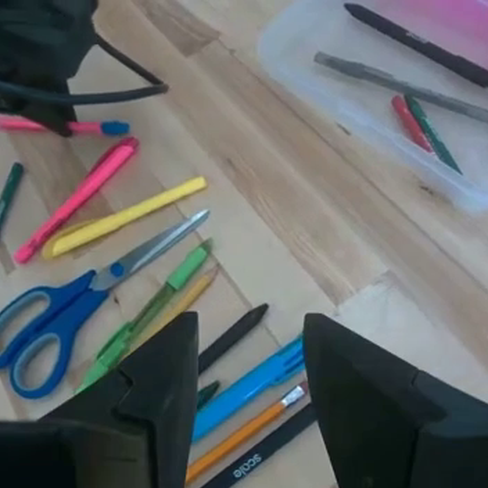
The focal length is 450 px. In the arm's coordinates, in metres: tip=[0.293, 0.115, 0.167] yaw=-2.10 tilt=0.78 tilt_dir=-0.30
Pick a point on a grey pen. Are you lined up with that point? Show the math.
Grey pen: at (351, 68)
Going straight down, the gripper lands at: (290, 398)
Error right in the picture ≈ 0.063 m
Error up in the picture ≈ 0.250 m
Picture right, in the arm's axes = (cos(yaw), sin(yaw)) = (cos(-2.10), sin(-2.10)) = (-0.505, -0.863)
Picture up, in the arm's axes = (-sin(yaw), cos(yaw)) = (0.863, -0.505)
Move = error right × picture right + error up × picture up = 0.063 × (-0.505, -0.863) + 0.250 × (0.863, -0.505) = (0.184, -0.181) m
New position = tip + move = (0.293, 0.115) + (0.184, -0.181) = (0.477, -0.066) m
Length of the move = √(0.184² + (-0.181)²) = 0.258 m
Lined up (within 0.02 m)? 0.258 ≥ 0.02, so no
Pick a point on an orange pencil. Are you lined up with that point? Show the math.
Orange pencil: at (268, 416)
Going straight down, the gripper lands at: (290, 398)
Error right in the picture ≈ -0.014 m
Error up in the picture ≈ -0.010 m
Picture right, in the arm's axes = (cos(yaw), sin(yaw)) = (cos(-2.10), sin(-2.10)) = (-0.505, -0.863)
Picture up, in the arm's axes = (-sin(yaw), cos(yaw)) = (0.863, -0.505)
Move = error right × picture right + error up × picture up = -0.014 × (-0.505, -0.863) + (-0.010) × (0.863, -0.505) = (-0.002, 0.017) m
New position = tip + move = (0.293, 0.115) + (-0.002, 0.017) = (0.291, 0.132) m
Length of the move = √((-0.002)² + 0.017²) = 0.017 m
Lined up (within 0.02 m)? 0.017 < 0.02, so yes
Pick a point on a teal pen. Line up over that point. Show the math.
Teal pen: at (15, 173)
Going straight down, the gripper lands at: (290, 398)
Error right in the picture ≈ -0.226 m
Error up in the picture ≈ 0.191 m
Picture right, in the arm's axes = (cos(yaw), sin(yaw)) = (cos(-2.10), sin(-2.10)) = (-0.505, -0.863)
Picture up, in the arm's axes = (-sin(yaw), cos(yaw)) = (0.863, -0.505)
Move = error right × picture right + error up × picture up = -0.226 × (-0.505, -0.863) + 0.191 × (0.863, -0.505) = (0.279, 0.099) m
New position = tip + move = (0.293, 0.115) + (0.279, 0.099) = (0.572, 0.214) m
Length of the move = √(0.279² + 0.099²) = 0.296 m
Already lined up (within 0.02 m)? 0.296 ≥ 0.02, so no
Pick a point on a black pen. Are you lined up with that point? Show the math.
Black pen: at (472, 71)
Going straight down, the gripper lands at: (290, 398)
Error right in the picture ≈ 0.146 m
Error up in the picture ≈ 0.226 m
Picture right, in the arm's axes = (cos(yaw), sin(yaw)) = (cos(-2.10), sin(-2.10)) = (-0.505, -0.863)
Picture up, in the arm's axes = (-sin(yaw), cos(yaw)) = (0.863, -0.505)
Move = error right × picture right + error up × picture up = 0.146 × (-0.505, -0.863) + 0.226 × (0.863, -0.505) = (0.121, -0.240) m
New position = tip + move = (0.293, 0.115) + (0.121, -0.240) = (0.414, -0.125) m
Length of the move = √(0.121² + (-0.240)²) = 0.269 m
Lined up (within 0.02 m)? 0.269 ≥ 0.02, so no
